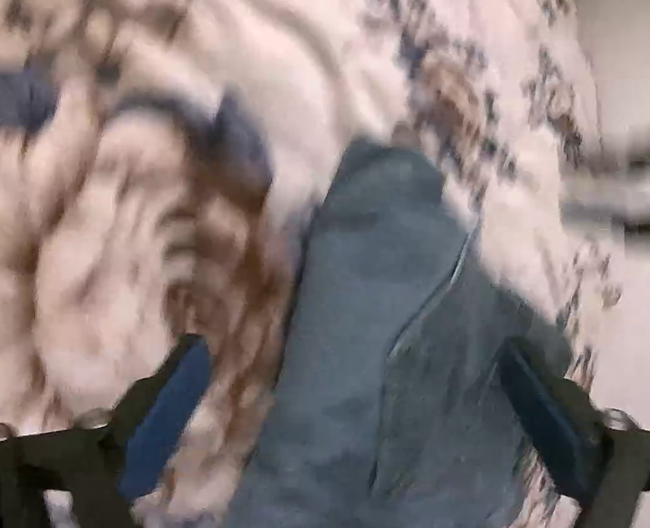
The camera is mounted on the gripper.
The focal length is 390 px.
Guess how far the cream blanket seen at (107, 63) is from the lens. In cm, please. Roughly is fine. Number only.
16
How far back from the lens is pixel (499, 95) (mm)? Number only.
405
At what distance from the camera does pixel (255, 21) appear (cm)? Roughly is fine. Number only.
22
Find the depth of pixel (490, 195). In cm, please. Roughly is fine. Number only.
36
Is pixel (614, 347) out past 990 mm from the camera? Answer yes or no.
No
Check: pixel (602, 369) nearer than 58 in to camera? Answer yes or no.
Yes
